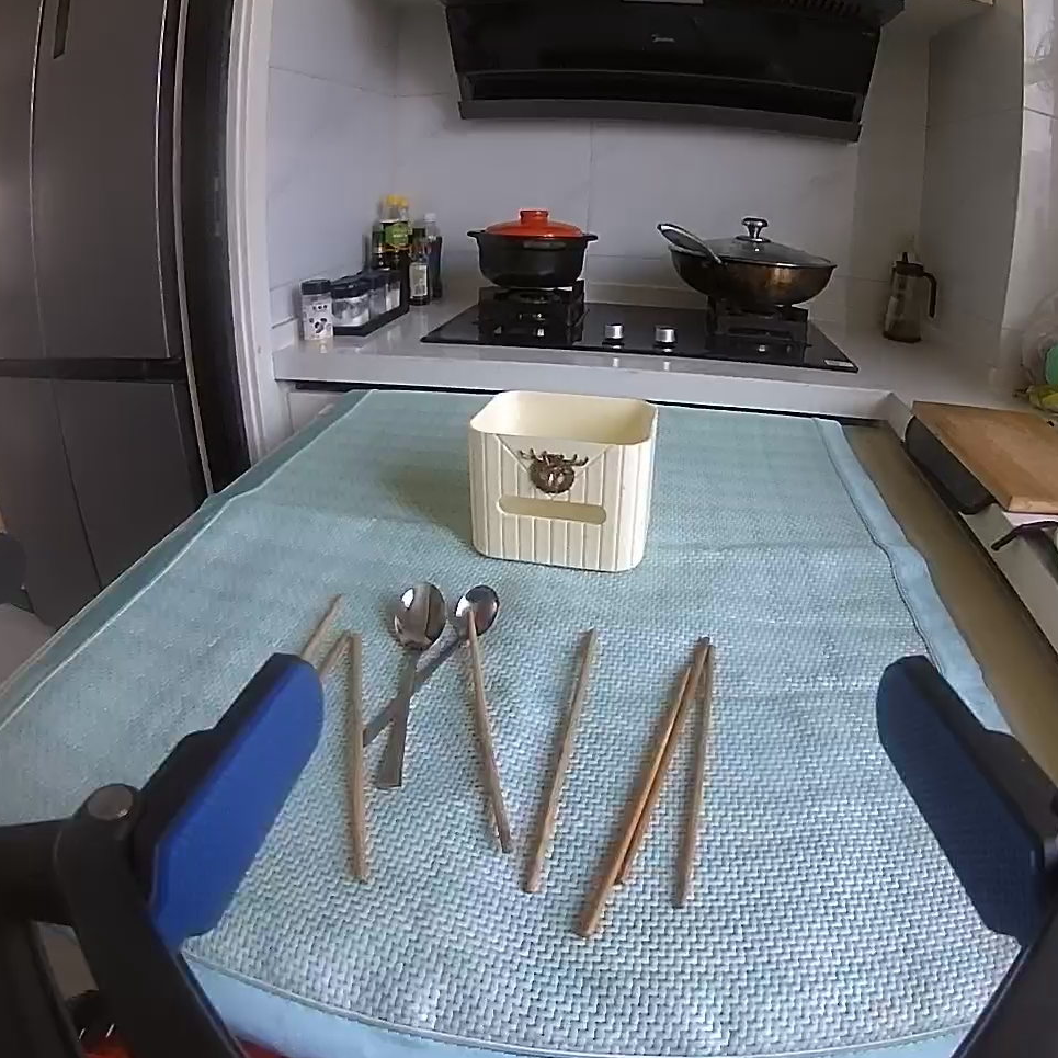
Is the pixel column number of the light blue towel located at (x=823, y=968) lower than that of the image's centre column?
No.
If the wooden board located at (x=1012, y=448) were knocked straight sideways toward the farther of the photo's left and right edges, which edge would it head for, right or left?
Left.
